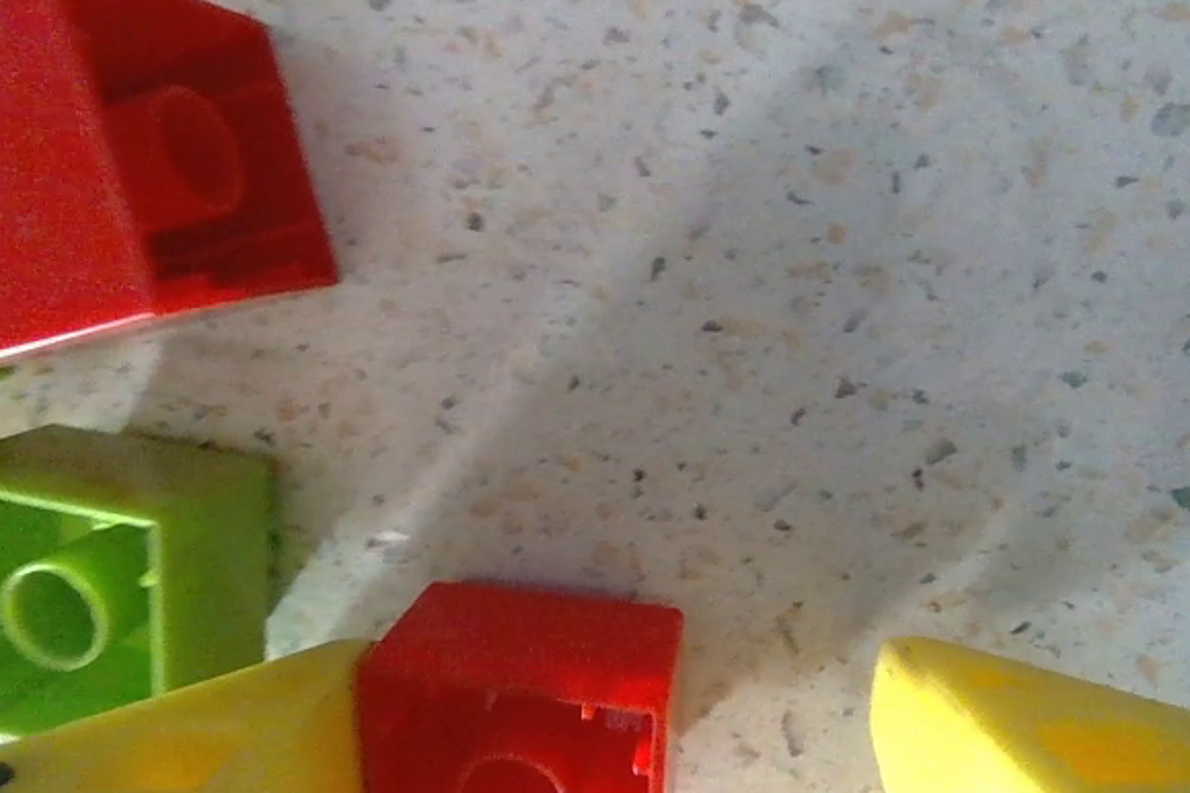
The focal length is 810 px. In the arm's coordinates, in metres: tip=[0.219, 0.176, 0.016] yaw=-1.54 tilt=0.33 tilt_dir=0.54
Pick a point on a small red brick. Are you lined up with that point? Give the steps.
Small red brick: at (512, 724)
Going straight down, the gripper lands at: (629, 680)
Gap right in the picture ~ -0.010 m
Gap up in the picture ~ 0.001 m
Picture right, in the arm's axes = (cos(yaw), sin(yaw)) = (cos(-1.54), sin(-1.54)) = (0.031, -1.000)
Picture up, in the arm's axes = (-sin(yaw), cos(yaw)) = (1.000, 0.031)
Move = gap right * picture right + gap up * picture up = -0.010 * (0.031, -1.000) + 0.001 * (1.000, 0.031) = (0.001, 0.010) m
Target = tip + move = (0.219, 0.176) + (0.001, 0.010) = (0.220, 0.186) m
Distance to move = sqrt(0.001**2 + 0.010**2) = 0.010 m
Lined up (within 0.02 m)? 0.010 < 0.02, so yes
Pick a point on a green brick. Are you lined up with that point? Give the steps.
Green brick: at (101, 580)
Going straight down, the gripper lands at: (629, 680)
Gap right in the picture ~ -0.058 m
Gap up in the picture ~ 0.015 m
Picture right, in the arm's axes = (cos(yaw), sin(yaw)) = (cos(-1.54), sin(-1.54)) = (0.031, -1.000)
Picture up, in the arm's axes = (-sin(yaw), cos(yaw)) = (1.000, 0.031)
Move = gap right * picture right + gap up * picture up = -0.058 * (0.031, -1.000) + 0.015 * (1.000, 0.031) = (0.013, 0.058) m
Target = tip + move = (0.219, 0.176) + (0.013, 0.058) = (0.232, 0.234) m
Distance to move = sqrt(0.013**2 + 0.058**2) = 0.059 m
Lined up (within 0.02 m)? 0.059 >= 0.02, so no
